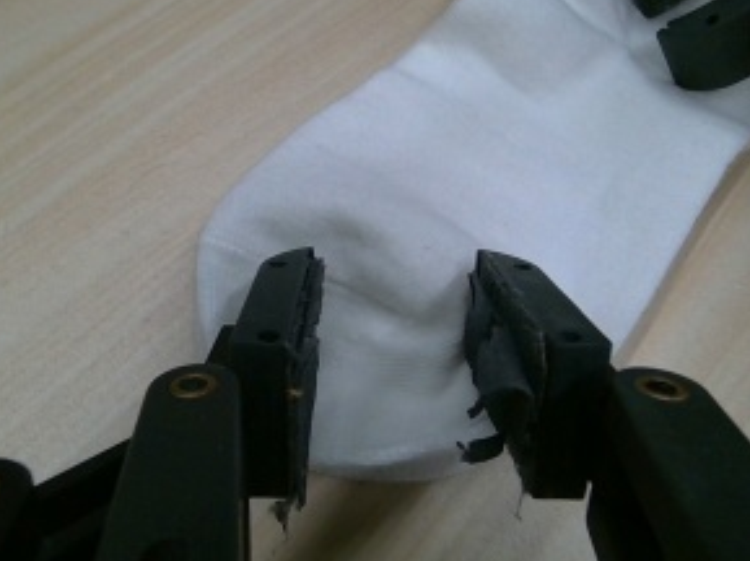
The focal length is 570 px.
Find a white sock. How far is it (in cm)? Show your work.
Position in the image: (520, 146)
Edge pixels: (397, 63), (630, 329)
Apparent size = √((630 − 397)² + (329 − 63)²) = 354 px
True size ≈ 8.3 cm
Distance from the camera = focal length × true size ÷ apparent size = 570 × 8.3 ÷ 354 = 13.4 cm
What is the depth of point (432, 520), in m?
0.103
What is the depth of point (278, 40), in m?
0.154
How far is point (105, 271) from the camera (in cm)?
11.9
